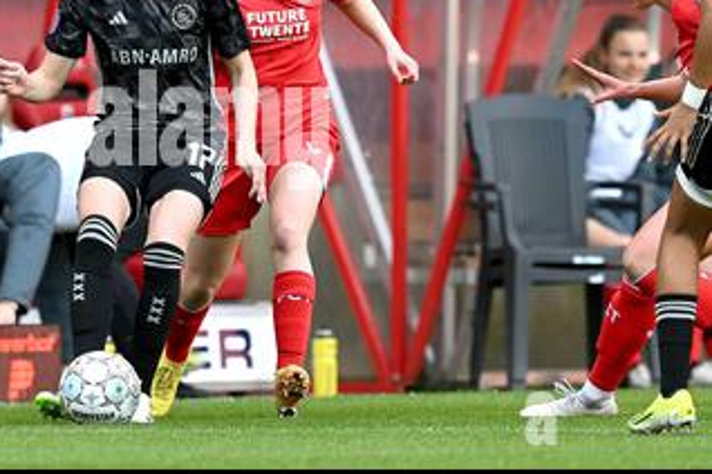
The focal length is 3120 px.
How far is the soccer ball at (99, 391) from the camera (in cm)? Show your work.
Opposite edges: (58, 389), (141, 390)
Physical size ≈ 28.2 cm
Size in the image = √((141 - 58)² + (390 - 389)²) = 83 px
Distance from the camera = focal length × physical size / size in the image = 3120 × 28.2 / 83 = 1060.0 cm
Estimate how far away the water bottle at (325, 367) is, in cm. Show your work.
Opposite edges: (324, 328), (325, 397)
Physical size ≈ 34.7 cm
Size in the image = √((325 - 324)² + (397 - 328)²) = 69 px
Distance from the camera = focal length × physical size / size in the image = 3120 × 34.7 / 69 = 1569.0 cm
